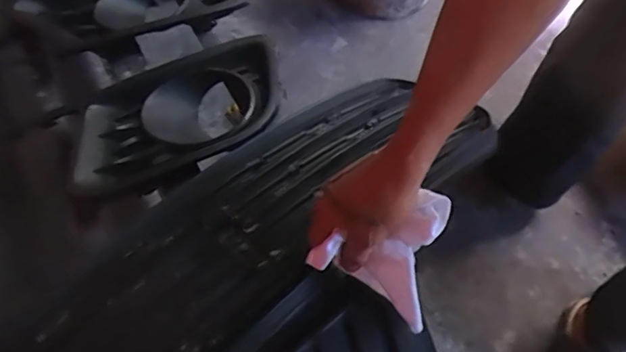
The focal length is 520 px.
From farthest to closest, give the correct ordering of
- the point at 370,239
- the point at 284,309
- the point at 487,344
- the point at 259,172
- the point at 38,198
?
1. the point at 38,198
2. the point at 487,344
3. the point at 259,172
4. the point at 284,309
5. the point at 370,239

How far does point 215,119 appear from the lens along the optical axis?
1.136 metres

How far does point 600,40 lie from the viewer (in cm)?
60.0

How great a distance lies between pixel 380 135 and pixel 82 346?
410 mm

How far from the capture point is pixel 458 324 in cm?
90.8

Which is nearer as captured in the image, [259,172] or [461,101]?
[461,101]

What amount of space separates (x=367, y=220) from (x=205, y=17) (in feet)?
1.505

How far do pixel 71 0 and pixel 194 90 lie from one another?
0.916 feet

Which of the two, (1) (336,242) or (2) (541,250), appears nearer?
(1) (336,242)

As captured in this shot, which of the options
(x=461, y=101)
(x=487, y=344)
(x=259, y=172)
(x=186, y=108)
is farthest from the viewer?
(x=487, y=344)

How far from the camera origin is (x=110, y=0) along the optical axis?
791 mm

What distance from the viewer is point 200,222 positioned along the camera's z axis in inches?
22.65

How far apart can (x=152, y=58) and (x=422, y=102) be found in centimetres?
92.2

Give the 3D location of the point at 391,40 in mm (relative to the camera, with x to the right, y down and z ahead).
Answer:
(185, -317, 1234)

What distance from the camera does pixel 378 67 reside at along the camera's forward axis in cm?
121.6

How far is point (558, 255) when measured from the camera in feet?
3.161

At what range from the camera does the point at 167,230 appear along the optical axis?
22.30 inches

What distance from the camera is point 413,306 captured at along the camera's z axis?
19.77 inches

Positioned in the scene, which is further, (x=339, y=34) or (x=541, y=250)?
(x=339, y=34)

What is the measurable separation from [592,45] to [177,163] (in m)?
0.501

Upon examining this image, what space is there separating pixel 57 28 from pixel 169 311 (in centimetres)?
47.8

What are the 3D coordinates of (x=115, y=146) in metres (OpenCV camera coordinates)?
(-0.242, -0.036, 0.645)

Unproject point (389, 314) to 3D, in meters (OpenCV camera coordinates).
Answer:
(0.078, 0.143, 0.541)
